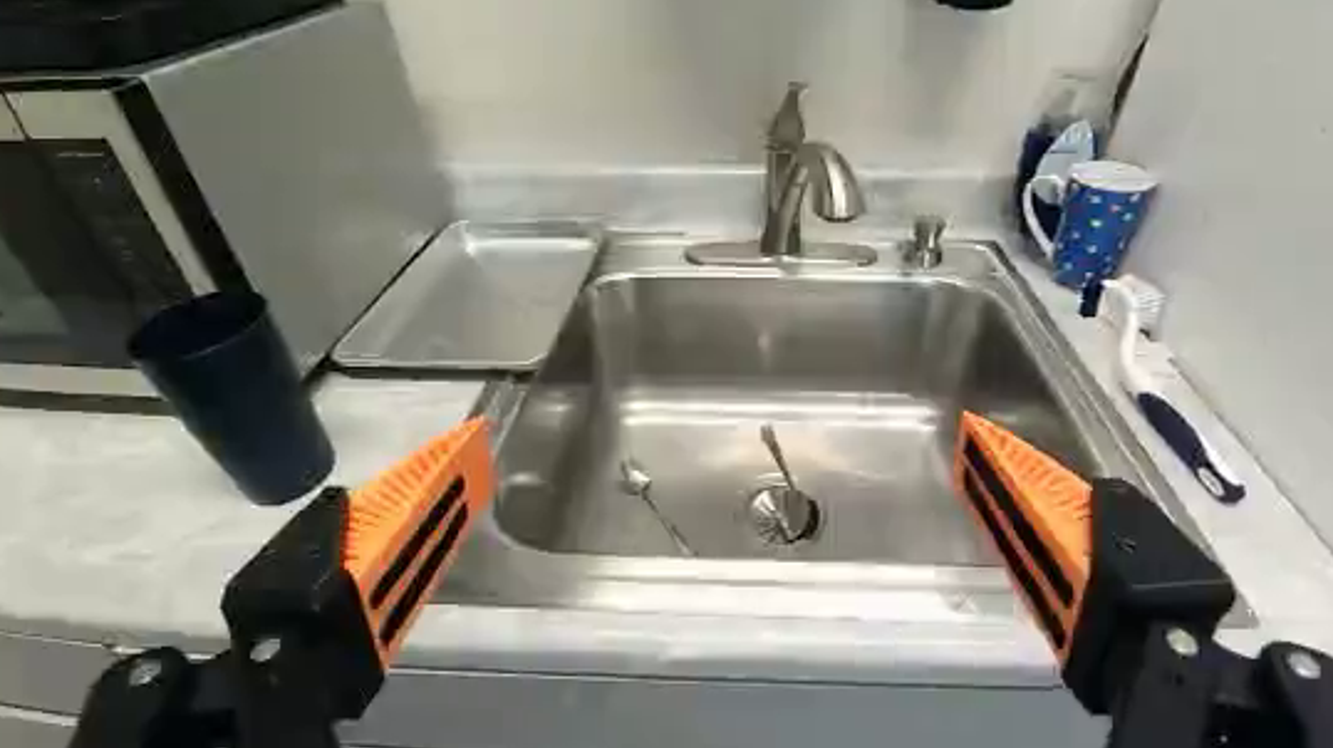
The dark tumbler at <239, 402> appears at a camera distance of 41 cm.
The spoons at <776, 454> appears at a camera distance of 75 cm.
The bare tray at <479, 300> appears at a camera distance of 70 cm.
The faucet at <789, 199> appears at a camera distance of 69 cm.
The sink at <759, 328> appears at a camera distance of 76 cm.
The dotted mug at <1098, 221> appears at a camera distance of 64 cm.
